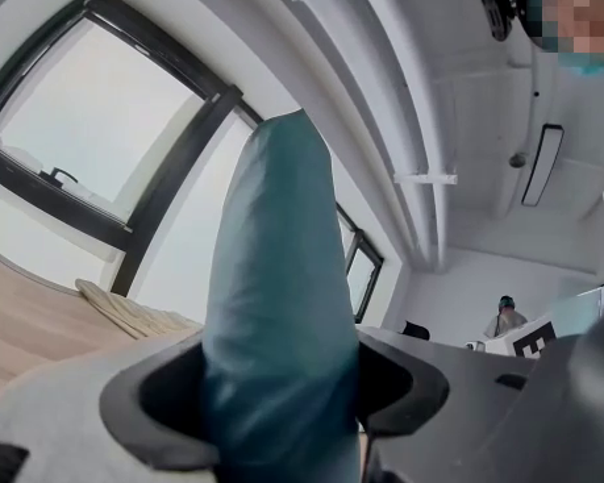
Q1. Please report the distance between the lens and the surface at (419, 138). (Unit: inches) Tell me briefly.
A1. Relative to the camera, the surface at (419, 138) sits at a depth of 45.2in.

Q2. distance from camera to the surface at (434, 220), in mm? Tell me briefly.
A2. From where the picture was taken, the surface at (434, 220) is about 2085mm away.

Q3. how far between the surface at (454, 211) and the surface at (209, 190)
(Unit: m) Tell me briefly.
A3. The surface at (209, 190) lies at a distance from the surface at (454, 211) of about 2.832m.

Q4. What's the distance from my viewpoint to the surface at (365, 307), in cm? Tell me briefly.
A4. The surface at (365, 307) sits 261.9cm from the camera.

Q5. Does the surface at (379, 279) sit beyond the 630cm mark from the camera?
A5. No

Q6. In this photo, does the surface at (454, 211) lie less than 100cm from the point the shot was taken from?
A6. No

